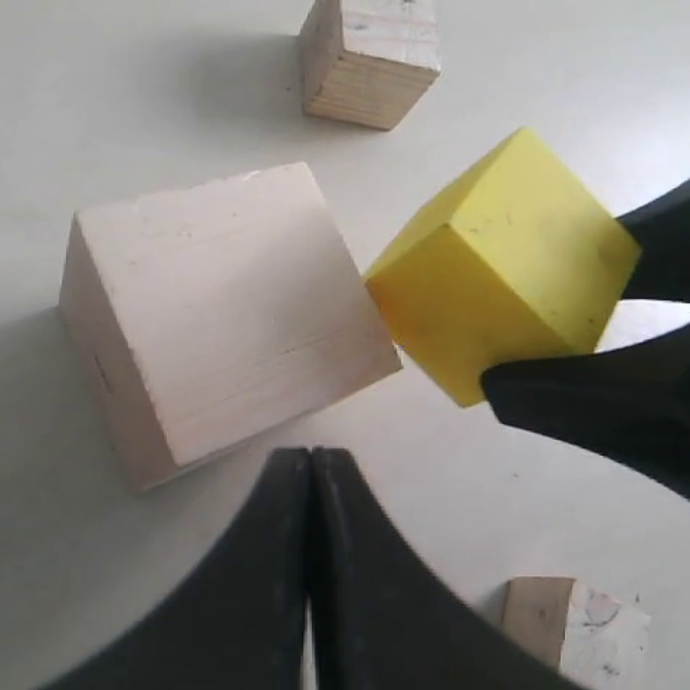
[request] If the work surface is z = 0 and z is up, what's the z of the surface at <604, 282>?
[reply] 12.6 cm.
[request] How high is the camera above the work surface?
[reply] 27.1 cm.
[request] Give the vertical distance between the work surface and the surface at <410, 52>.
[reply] 4.8 cm.
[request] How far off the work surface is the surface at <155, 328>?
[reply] 7.9 cm.
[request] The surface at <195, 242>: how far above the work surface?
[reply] 7.9 cm.
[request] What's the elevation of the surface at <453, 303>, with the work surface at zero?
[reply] 10.5 cm.
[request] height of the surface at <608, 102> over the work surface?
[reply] 0.0 cm.
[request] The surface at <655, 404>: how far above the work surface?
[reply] 14.4 cm.
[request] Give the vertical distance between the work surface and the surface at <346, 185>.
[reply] 0.0 cm.
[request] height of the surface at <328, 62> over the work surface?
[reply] 3.2 cm.
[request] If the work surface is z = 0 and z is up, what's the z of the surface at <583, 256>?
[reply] 12.6 cm.
